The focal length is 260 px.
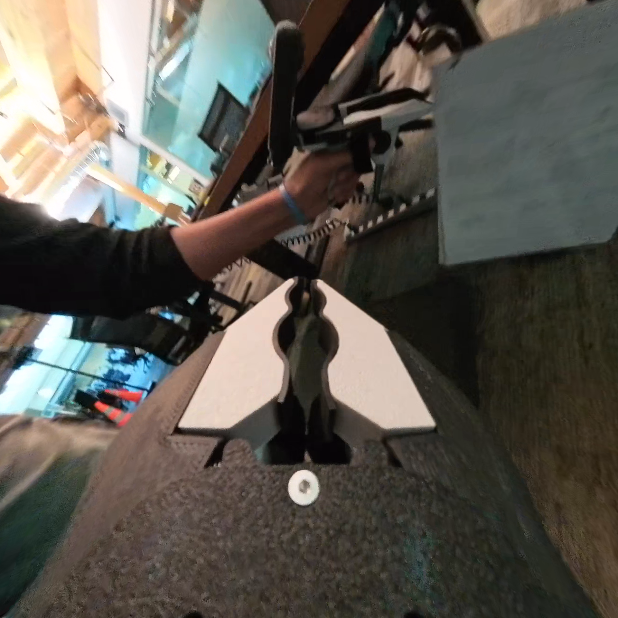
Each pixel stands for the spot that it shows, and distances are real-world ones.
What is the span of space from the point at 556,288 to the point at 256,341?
0.759 metres

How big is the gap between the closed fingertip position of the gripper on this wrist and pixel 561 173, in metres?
0.387

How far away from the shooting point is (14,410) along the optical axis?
4.381 metres

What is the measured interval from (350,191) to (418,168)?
105.5 centimetres

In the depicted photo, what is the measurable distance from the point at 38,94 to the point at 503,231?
6.184 metres

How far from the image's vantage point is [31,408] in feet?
14.785

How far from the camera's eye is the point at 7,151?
399.9 cm

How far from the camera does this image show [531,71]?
0.820 ft

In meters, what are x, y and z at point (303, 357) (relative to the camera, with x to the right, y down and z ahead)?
(-0.028, 0.239, 1.280)

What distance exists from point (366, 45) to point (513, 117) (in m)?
0.364

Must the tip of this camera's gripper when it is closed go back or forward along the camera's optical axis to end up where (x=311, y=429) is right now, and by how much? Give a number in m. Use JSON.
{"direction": "forward", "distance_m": 0.364}

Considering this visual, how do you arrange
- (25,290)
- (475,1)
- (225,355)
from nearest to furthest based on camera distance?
(225,355), (25,290), (475,1)

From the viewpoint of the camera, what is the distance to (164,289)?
36.3cm

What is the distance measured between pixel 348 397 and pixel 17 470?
313mm

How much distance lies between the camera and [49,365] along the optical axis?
4.629m

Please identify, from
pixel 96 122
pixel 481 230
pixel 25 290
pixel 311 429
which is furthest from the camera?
pixel 96 122

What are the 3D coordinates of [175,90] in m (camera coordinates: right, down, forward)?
(-2.428, -3.968, 4.718)

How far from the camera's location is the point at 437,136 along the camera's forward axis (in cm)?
32.3

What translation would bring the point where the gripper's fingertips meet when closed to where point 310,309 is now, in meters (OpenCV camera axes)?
(0.009, 0.018, 1.271)

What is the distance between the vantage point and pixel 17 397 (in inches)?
174.42

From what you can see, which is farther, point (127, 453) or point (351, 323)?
point (351, 323)

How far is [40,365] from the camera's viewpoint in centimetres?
468.8

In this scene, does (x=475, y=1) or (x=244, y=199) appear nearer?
(x=244, y=199)

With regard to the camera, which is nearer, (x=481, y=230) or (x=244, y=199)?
(x=481, y=230)

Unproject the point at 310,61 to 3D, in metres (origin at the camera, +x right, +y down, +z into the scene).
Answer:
(0.002, -0.316, 0.331)

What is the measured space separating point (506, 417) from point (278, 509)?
0.696 meters

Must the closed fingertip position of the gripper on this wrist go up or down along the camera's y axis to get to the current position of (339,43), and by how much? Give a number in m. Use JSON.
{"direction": "up", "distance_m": 0.333}
